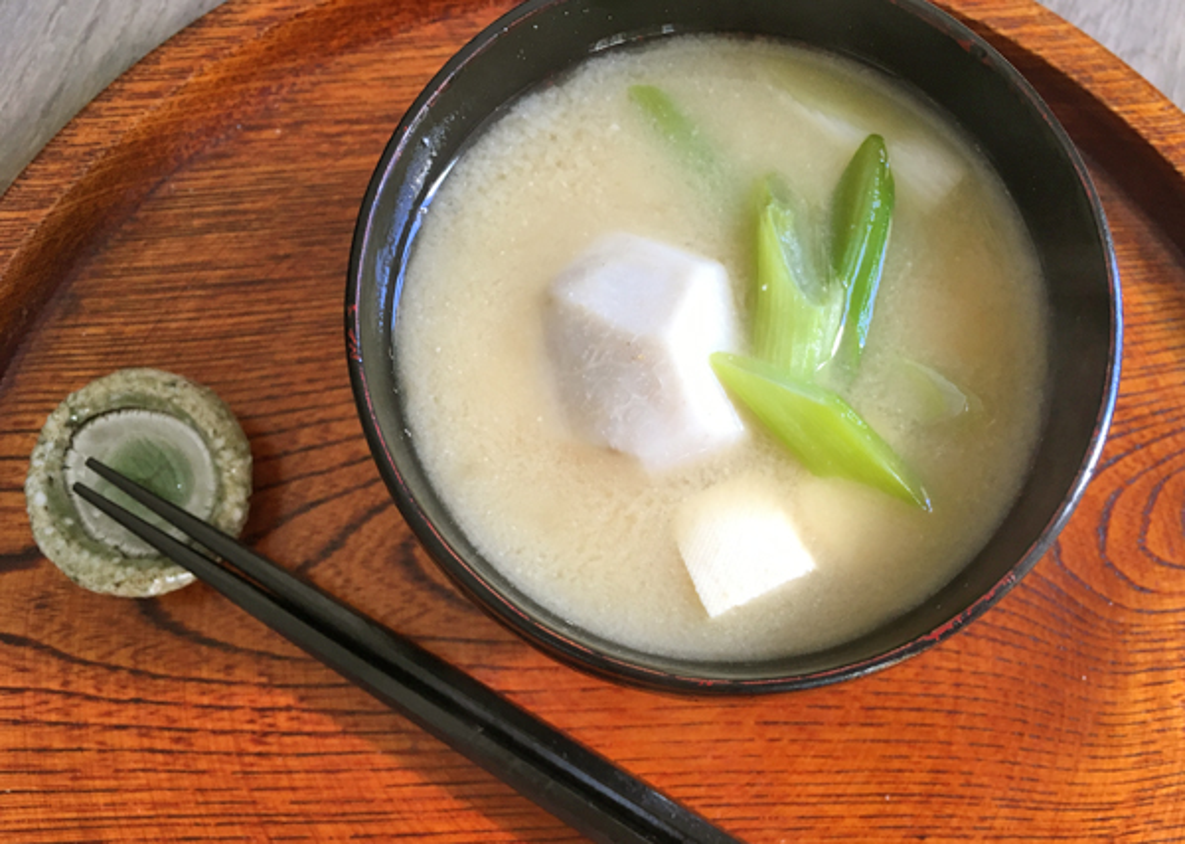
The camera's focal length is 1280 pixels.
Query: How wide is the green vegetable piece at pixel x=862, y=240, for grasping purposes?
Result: Around 0.9 centimeters.
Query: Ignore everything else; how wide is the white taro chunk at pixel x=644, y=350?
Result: Around 2.8 centimeters.
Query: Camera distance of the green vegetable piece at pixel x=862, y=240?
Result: Around 19.5 centimeters.
